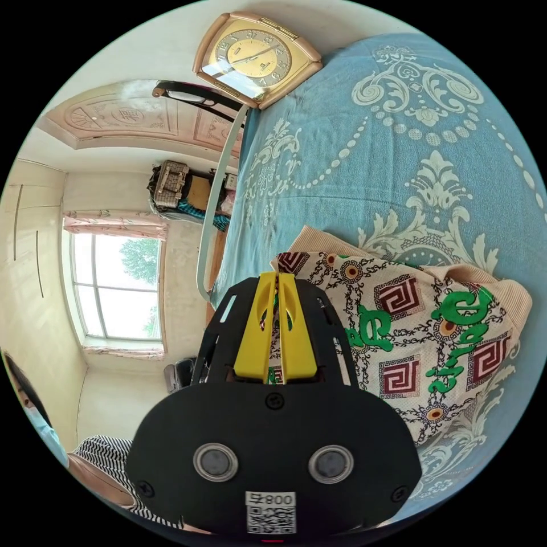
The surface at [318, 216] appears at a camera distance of 23 centimeters.
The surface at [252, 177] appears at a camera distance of 46 centimeters.
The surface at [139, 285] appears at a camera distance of 233 centimeters.
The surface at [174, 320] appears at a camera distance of 268 centimeters.
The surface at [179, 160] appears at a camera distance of 129 centimeters.
